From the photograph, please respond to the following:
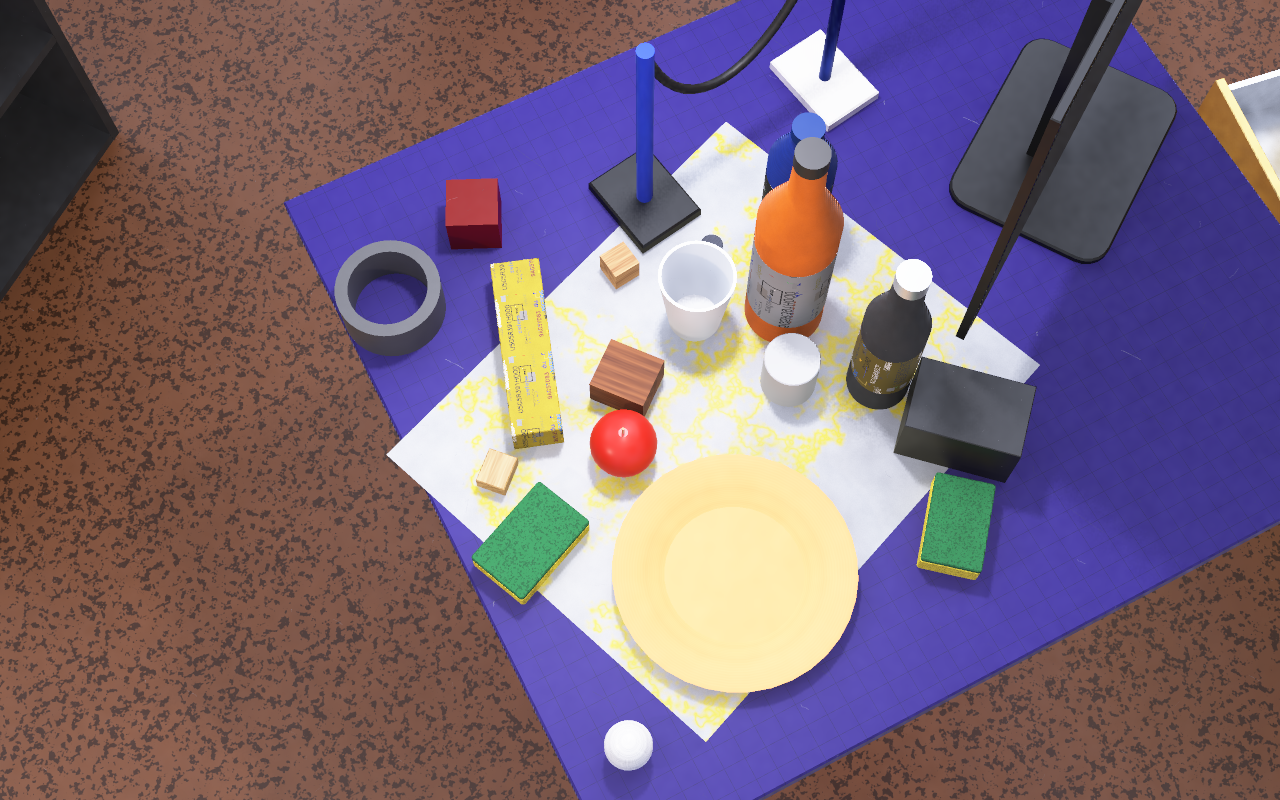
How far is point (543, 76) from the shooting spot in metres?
2.64

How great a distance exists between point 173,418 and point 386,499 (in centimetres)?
33.9

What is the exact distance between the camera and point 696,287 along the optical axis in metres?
1.62

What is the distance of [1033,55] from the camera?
172.2 cm

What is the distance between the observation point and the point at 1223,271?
1643 millimetres

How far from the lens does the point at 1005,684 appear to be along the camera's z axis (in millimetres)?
2285

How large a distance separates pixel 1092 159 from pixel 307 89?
1386 mm

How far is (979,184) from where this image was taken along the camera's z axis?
5.470 ft

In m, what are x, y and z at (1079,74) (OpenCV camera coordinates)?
(0.302, -0.224, 1.150)

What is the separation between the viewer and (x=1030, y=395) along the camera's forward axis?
1516 millimetres

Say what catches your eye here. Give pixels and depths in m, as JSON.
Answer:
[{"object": "cube", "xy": [619, 265], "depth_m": 1.615}, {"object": "bottle", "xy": [891, 339], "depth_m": 1.451}]

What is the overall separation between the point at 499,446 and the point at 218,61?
133.1 cm

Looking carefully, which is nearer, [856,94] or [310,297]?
[856,94]

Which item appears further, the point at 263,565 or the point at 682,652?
the point at 263,565

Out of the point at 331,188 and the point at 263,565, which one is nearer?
the point at 331,188

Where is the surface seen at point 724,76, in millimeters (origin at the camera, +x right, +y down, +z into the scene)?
(79, -301, 1555)

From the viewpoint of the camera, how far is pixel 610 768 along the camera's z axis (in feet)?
4.81

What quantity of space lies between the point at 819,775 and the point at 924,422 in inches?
34.58
